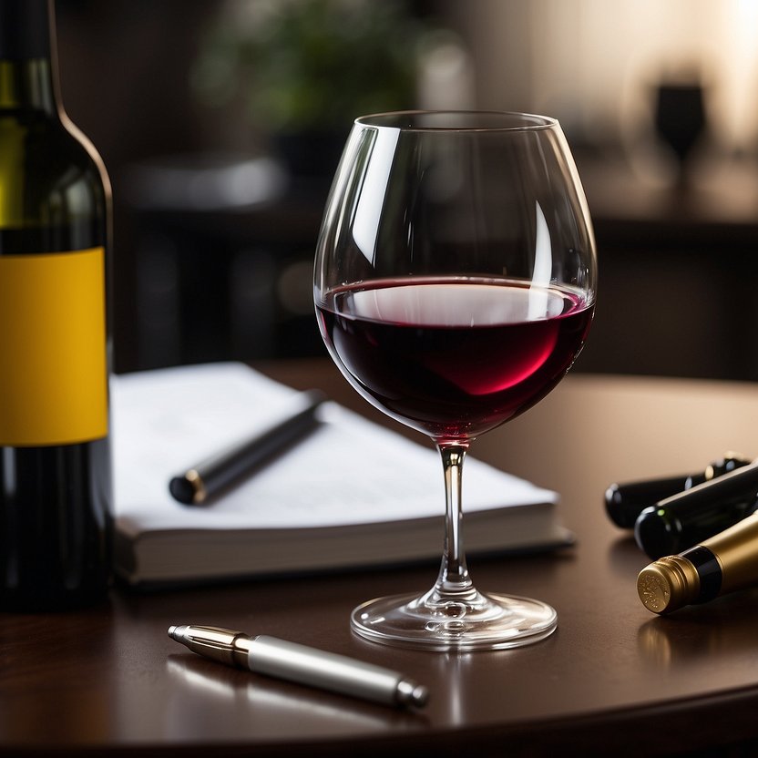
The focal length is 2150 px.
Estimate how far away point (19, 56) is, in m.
0.82
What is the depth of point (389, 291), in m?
0.79
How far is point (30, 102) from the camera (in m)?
0.82
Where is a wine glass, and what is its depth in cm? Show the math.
Position in the image: (455, 315)
Edges: (455, 112), (455, 647)
Size in pixels = 647 − 112 = 535 px
Actual size ≈ 19.6 cm
Depth = focal length × actual size / size in pixels = 2150 × 19.6 / 535 = 78.8 cm
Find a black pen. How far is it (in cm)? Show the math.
Position in the image: (244, 455)
Edges: (175, 498), (324, 400)
Size in pixels = √((324 − 175)² + (498 − 400)²) = 178 px
Actual size ≈ 8.0 cm
Depth = focal length × actual size / size in pixels = 2150 × 8.0 / 178 = 96.6 cm
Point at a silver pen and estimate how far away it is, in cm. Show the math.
Position in the image: (302, 664)
Edges: (167, 631), (425, 697)
Size in pixels = √((425 − 167)² + (697 − 631)²) = 266 px
Actual size ≈ 9.3 cm
Depth = focal length × actual size / size in pixels = 2150 × 9.3 / 266 = 75.2 cm
